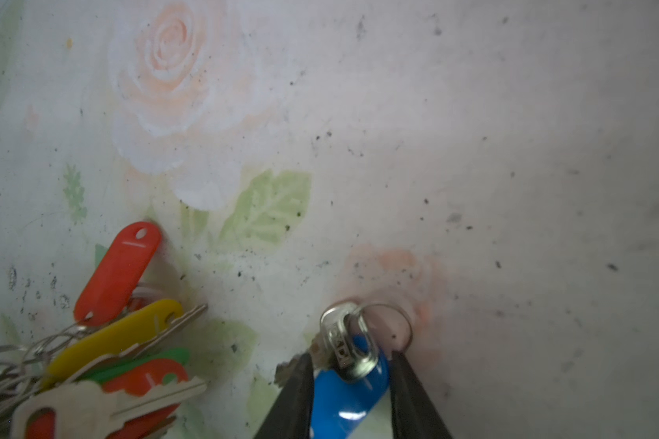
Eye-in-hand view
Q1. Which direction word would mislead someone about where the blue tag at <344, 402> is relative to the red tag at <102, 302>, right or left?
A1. left

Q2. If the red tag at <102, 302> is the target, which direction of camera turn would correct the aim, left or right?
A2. left

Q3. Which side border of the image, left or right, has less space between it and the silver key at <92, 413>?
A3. left

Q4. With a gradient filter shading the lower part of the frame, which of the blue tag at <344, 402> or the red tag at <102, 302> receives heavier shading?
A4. the blue tag

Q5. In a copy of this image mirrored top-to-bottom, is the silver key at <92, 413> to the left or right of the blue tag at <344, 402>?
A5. left

